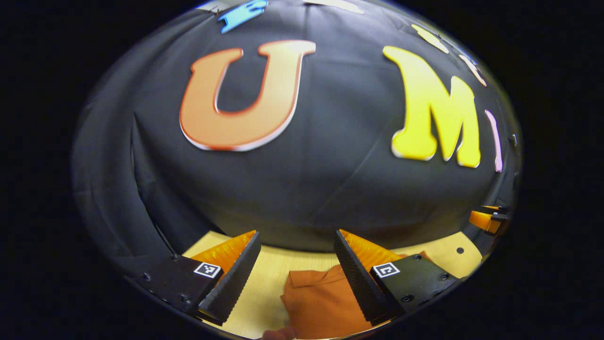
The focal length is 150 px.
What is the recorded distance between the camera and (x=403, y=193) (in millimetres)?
265

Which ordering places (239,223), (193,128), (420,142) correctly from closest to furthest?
(420,142), (193,128), (239,223)

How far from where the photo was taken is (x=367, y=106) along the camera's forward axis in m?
0.233

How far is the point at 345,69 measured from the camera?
0.720ft

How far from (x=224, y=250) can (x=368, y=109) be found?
0.308 m

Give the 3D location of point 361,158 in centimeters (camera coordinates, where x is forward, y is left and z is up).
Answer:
(25.8, -11.1, 3.2)

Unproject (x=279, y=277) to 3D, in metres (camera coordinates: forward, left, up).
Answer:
(0.320, 0.060, -0.322)

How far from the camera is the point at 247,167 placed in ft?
0.952

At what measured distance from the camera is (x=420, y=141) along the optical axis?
224mm

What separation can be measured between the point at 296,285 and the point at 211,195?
0.340m

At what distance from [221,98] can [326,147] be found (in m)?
0.258

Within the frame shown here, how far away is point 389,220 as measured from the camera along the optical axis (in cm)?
29.8

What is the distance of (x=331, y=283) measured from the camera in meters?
0.287

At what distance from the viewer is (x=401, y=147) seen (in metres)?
0.235

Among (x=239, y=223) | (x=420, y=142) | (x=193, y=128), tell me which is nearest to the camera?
(x=420, y=142)

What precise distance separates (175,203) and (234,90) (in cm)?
46.0

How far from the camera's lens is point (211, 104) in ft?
0.864

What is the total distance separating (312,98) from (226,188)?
10.93 inches

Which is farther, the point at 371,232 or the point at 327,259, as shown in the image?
the point at 327,259

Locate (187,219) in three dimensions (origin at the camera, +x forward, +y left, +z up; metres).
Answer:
(0.417, 0.418, -0.191)

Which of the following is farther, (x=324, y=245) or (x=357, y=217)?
(x=324, y=245)

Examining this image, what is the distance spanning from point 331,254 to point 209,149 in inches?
19.13

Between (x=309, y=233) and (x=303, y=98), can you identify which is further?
(x=309, y=233)
